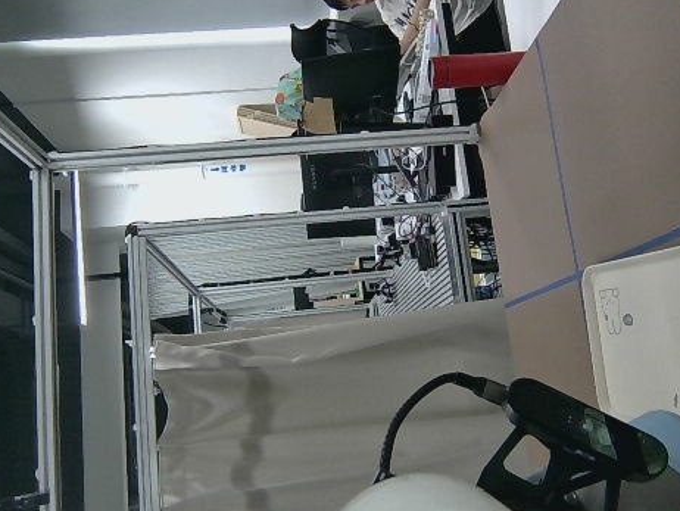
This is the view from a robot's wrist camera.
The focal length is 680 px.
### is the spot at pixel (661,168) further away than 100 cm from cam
nope

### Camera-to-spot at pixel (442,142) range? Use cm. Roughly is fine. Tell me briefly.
147 cm from the camera.

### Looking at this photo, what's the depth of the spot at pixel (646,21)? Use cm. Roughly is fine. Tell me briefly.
76 cm, roughly.

